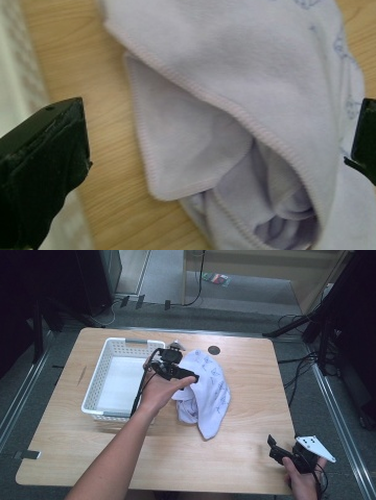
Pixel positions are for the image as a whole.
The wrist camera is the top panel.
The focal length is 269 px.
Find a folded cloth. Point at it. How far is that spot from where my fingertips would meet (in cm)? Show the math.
Where the fingertips would meet: at (215, 120), depth ≈ 11.4 cm
Folded cloth: at (239, 78), depth ≈ 15.7 cm
Forward = object depth − fingertip depth = 15.7 − 11.4 = 4.3 cm
Right of the fingertips ≈ 1.8 cm
Down from the fingertips ≈ -2.2 cm
Straight-line distance = √(forward² + right² + down²) = √(4.3² + 1.8² + (-2.2)²) = 5.2 cm
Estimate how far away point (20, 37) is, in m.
0.160
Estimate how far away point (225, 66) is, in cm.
15.7
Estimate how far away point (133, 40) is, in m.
0.157
